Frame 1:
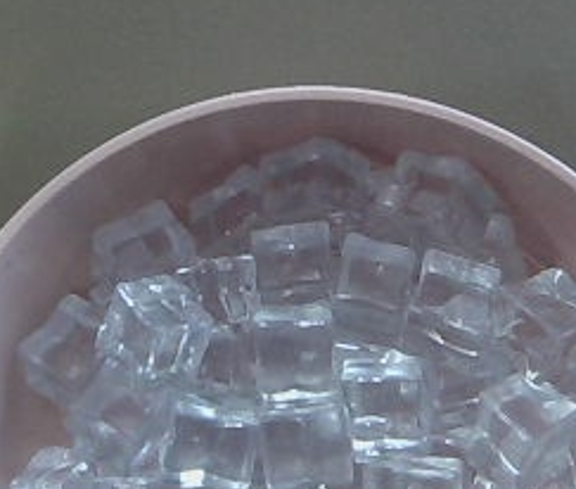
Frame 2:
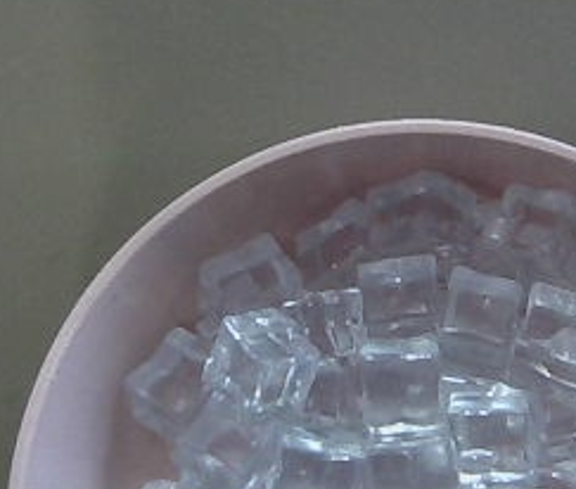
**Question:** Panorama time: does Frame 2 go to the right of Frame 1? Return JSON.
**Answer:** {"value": "no"}

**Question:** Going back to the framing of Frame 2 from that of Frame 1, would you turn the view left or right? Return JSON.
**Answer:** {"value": "left"}

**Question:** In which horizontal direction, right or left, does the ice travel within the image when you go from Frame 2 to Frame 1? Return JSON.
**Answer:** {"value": "left"}

